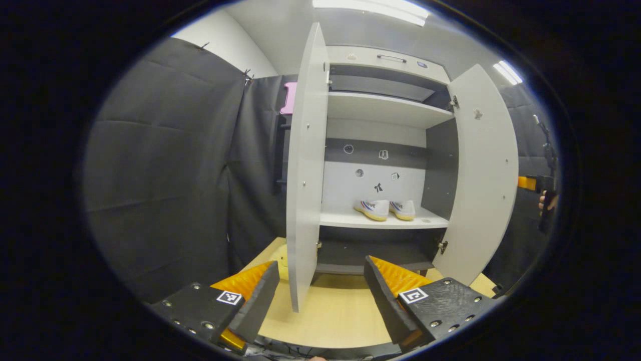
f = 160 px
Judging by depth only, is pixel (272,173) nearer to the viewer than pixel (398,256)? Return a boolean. False
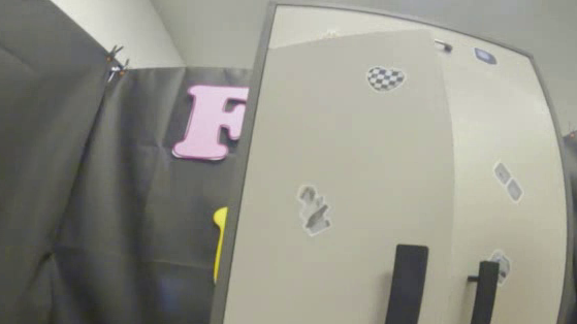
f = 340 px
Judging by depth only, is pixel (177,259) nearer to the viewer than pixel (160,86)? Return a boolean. True
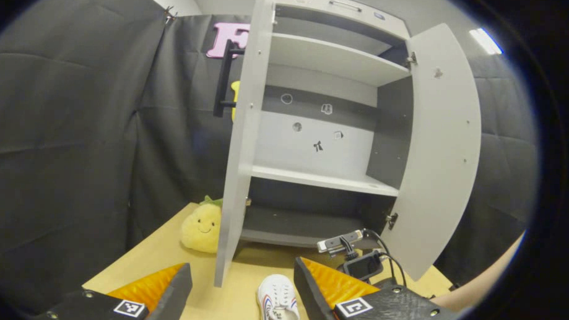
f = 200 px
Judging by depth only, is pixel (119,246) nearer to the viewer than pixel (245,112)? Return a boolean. False
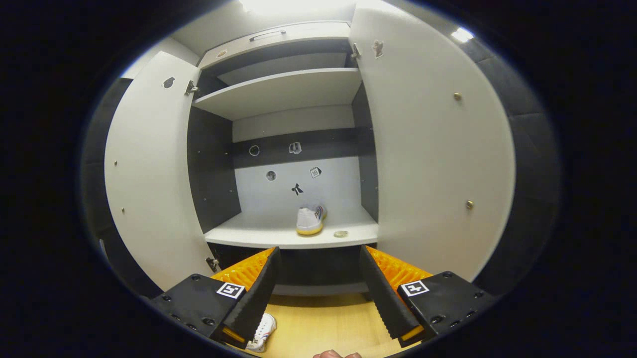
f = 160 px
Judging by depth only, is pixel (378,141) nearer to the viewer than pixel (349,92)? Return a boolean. True
